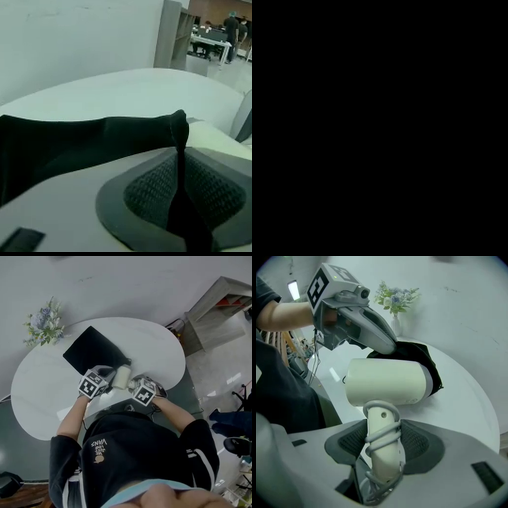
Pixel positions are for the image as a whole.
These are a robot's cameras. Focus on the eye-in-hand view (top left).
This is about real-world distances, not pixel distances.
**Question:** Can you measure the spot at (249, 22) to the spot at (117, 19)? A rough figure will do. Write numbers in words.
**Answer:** Four thousand seven hundred twenty-seven millimetres

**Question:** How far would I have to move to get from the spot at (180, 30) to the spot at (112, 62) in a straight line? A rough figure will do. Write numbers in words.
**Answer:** Seven hundred eighty-eight millimetres

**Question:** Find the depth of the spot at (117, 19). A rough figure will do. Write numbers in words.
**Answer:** Four hundred ninety-eight millimetres

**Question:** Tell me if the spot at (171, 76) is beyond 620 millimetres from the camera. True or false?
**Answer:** False

